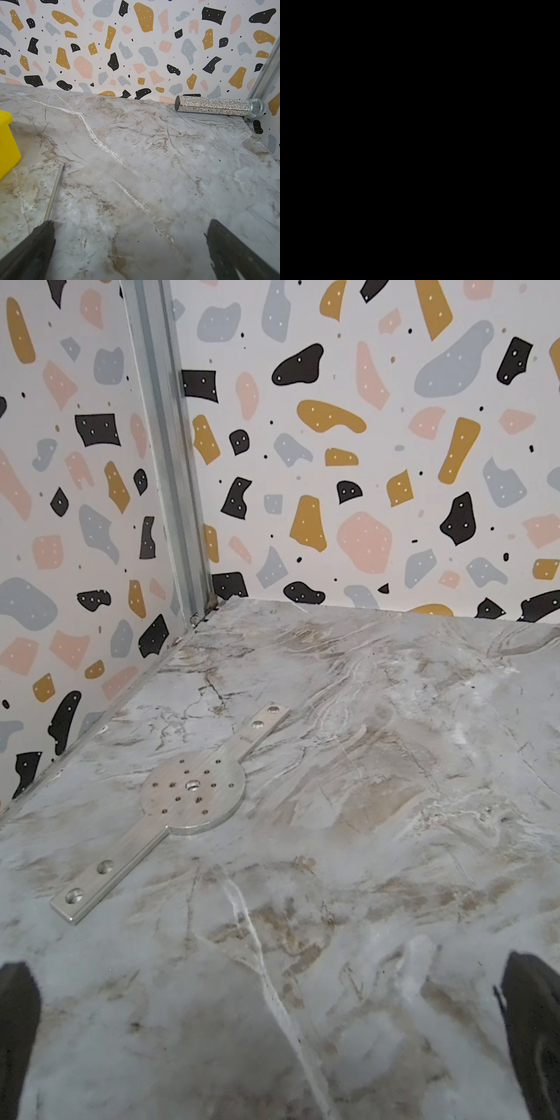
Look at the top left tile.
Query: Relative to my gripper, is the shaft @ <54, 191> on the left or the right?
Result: Left, I think.
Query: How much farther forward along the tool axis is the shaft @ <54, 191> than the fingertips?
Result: Estimated 3.7 inches.
